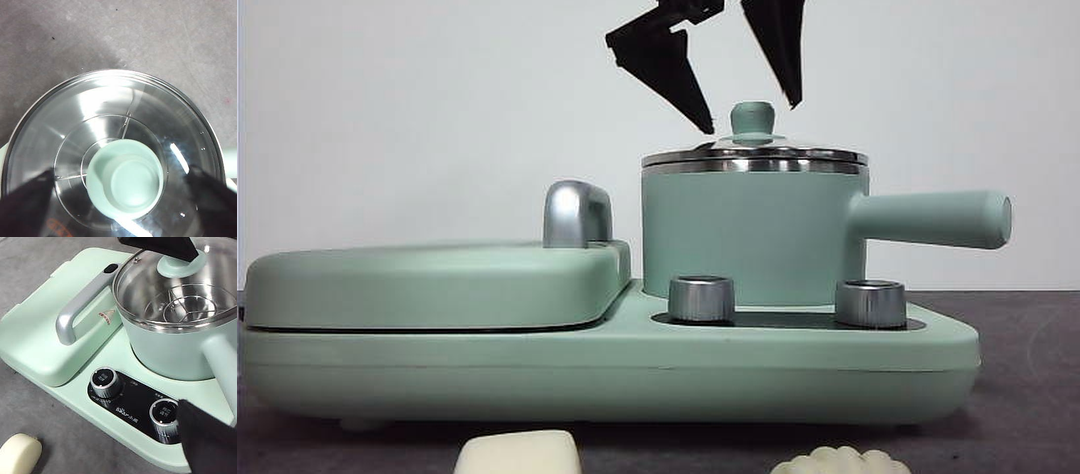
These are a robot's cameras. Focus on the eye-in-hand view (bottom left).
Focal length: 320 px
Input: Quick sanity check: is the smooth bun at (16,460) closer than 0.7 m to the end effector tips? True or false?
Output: True.
